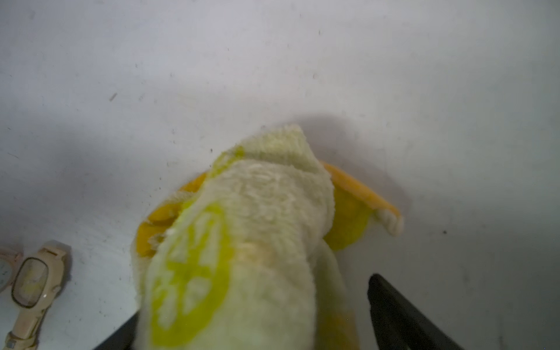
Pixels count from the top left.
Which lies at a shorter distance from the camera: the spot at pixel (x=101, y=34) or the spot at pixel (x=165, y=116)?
spot at pixel (x=165, y=116)
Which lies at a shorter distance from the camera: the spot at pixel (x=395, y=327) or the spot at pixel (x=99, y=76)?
spot at pixel (x=395, y=327)
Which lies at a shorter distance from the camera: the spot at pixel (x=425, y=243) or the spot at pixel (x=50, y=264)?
spot at pixel (x=425, y=243)
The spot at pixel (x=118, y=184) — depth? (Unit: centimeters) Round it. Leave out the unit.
15
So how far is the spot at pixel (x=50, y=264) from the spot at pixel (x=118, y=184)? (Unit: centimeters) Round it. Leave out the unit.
7
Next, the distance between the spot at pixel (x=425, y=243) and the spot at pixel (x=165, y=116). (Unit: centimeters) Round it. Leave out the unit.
19
